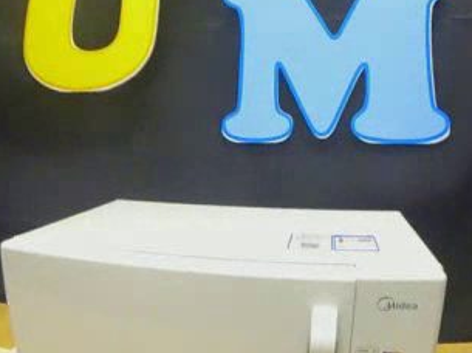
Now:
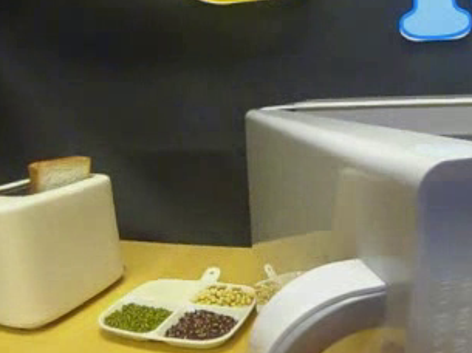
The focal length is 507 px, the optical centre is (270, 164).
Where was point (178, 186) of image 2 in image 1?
hidden
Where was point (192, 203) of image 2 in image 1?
hidden
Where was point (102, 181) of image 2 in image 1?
out of view
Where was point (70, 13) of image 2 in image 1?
out of view
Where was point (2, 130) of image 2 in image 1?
out of view
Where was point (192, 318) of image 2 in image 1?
out of view
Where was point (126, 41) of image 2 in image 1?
out of view
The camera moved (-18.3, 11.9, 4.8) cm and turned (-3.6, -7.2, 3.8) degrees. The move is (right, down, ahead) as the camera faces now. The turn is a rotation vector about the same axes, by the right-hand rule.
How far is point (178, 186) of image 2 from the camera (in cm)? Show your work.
Match in image 1: hidden, so can't triangulate
Depth ≈ 84.0 cm
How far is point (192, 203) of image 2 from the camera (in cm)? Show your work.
Match in image 1: hidden, so can't triangulate
Depth ≈ 83.7 cm
